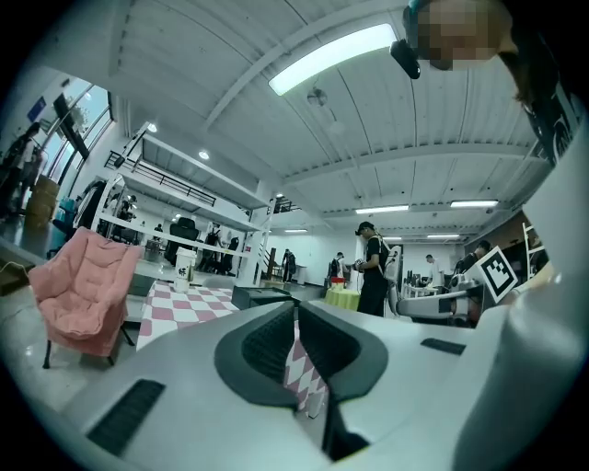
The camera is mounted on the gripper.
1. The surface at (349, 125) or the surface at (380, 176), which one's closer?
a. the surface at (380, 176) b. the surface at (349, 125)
b.
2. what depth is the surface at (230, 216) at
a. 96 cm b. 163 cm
b.
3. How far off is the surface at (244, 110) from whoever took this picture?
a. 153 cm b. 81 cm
a.
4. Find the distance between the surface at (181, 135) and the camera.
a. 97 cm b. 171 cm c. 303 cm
c.
